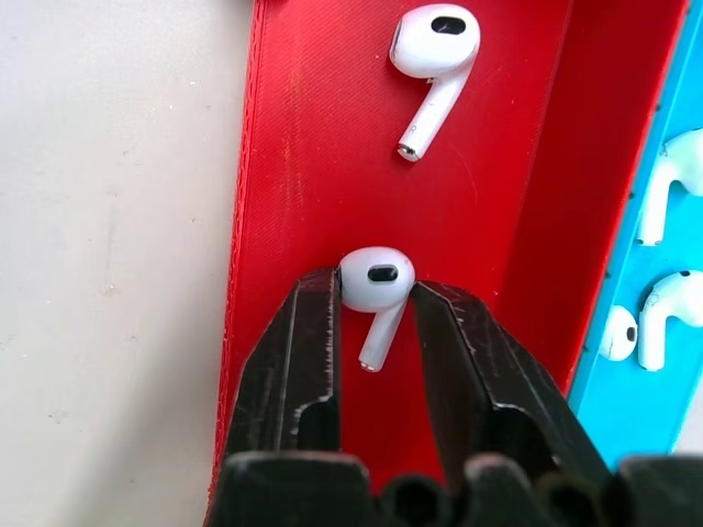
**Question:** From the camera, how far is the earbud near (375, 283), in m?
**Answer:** 0.093 m.

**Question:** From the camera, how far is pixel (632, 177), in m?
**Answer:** 0.080 m.

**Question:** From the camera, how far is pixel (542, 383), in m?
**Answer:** 0.065 m.

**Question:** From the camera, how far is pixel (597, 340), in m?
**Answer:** 0.088 m.

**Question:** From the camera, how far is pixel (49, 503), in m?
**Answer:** 0.110 m.

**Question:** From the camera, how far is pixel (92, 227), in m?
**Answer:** 0.095 m.

